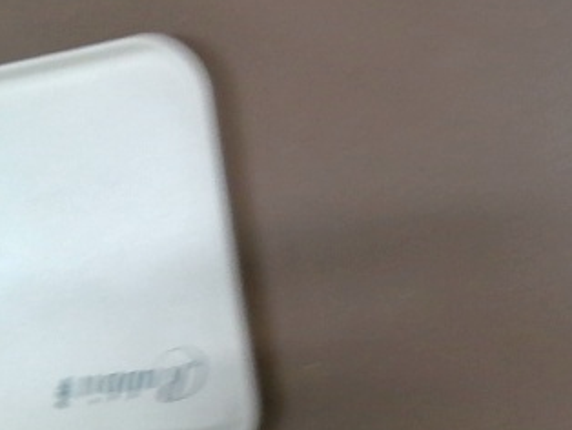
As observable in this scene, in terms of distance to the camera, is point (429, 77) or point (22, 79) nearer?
point (429, 77)

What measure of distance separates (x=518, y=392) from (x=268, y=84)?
0.187 metres

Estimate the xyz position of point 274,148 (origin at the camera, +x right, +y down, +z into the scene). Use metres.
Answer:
(-0.005, -0.032, 0.345)

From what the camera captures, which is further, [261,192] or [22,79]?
[22,79]

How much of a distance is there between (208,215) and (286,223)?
0.126 feet

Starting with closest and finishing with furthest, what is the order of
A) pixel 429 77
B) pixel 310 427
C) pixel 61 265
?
pixel 429 77 → pixel 310 427 → pixel 61 265

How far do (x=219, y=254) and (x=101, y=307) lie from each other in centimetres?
7.0

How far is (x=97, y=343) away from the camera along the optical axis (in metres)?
0.374

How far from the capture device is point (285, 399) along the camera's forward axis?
1.149 ft

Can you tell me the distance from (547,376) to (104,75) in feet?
0.846

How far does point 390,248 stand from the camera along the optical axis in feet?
1.082

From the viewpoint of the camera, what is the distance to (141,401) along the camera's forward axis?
1.210 ft

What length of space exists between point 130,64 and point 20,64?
5.9cm

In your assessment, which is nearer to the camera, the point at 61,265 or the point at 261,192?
the point at 261,192

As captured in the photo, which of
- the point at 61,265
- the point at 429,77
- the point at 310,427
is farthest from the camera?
the point at 61,265

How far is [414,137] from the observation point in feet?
1.059

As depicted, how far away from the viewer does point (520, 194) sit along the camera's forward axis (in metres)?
0.309

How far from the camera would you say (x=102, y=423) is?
0.377m

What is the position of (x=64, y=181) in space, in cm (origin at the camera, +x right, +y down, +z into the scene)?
(-11.0, -1.7, 37.2)

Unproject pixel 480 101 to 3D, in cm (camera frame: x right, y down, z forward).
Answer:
(8.8, -5.2, 31.2)

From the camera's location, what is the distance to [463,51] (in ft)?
1.028

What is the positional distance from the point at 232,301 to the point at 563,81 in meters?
0.187

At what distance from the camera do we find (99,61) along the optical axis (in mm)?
363
